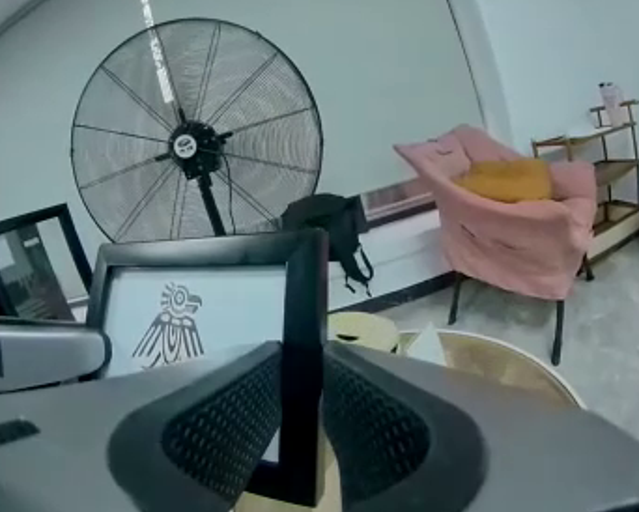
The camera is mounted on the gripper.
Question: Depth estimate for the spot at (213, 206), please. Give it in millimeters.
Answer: Close to 887 mm.

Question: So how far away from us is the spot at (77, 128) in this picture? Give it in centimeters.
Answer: The depth is 64.4 cm.

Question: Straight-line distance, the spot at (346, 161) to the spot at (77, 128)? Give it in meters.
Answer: My estimate is 1.254 m.

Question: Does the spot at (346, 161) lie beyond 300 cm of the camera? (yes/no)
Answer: no

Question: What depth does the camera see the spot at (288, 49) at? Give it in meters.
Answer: The spot at (288, 49) sits about 1.267 m away.

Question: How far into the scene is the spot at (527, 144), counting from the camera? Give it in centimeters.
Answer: 132.7 cm, roughly.

